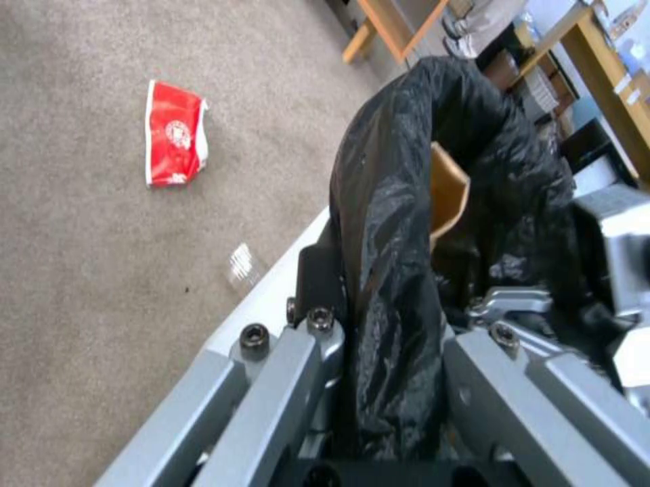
I need the actual distance from point (494, 197) to the red-white packet at pixel (174, 132), not the on-screen one.
around 51.8 cm
In this picture, how far from the camera is point (258, 366)?
around 8.7 cm
how far away is the red-white packet at pixel (174, 132) from the camera in this shot
around 55.6 cm
How far is point (50, 177) from where the picture was taken?
around 43.5 cm
Find the distance between point (158, 391) and the camera.
around 43.1 cm
